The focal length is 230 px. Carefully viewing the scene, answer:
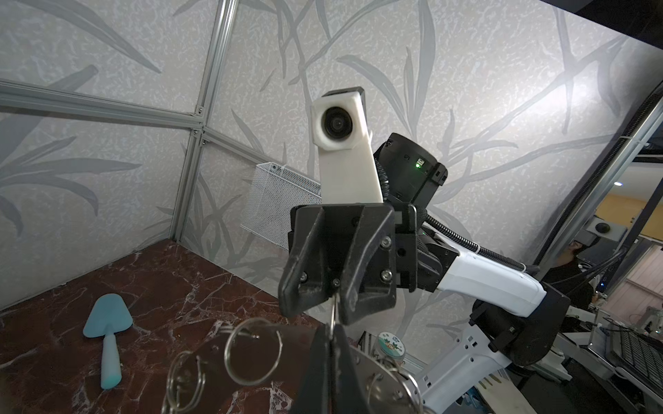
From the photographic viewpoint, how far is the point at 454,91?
23.25 inches

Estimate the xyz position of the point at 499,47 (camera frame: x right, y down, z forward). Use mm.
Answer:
(402, -355, 553)

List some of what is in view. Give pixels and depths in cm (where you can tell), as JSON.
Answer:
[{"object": "flat grey metal keyring", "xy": [380, 366]}, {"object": "pale blue plastic trowel", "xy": [109, 338], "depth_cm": 45.1}]

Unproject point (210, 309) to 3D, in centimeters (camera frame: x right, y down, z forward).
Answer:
(-31.7, 25.6, 61.3)

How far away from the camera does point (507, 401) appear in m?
0.69

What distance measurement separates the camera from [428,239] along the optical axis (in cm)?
28.2

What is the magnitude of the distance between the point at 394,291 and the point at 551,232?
2.256ft

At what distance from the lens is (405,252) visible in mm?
184

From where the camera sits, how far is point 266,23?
642mm

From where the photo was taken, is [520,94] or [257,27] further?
[257,27]

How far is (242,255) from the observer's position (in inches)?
32.00

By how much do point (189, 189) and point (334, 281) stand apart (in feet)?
2.53

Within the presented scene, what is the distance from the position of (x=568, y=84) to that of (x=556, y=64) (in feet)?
0.17

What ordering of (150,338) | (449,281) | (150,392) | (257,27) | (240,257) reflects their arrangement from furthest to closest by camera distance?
(240,257), (257,27), (150,338), (150,392), (449,281)

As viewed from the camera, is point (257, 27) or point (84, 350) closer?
point (84, 350)

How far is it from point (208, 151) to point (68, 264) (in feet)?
1.37

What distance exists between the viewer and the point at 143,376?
17.16 inches

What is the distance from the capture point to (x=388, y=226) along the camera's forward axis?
0.15 m
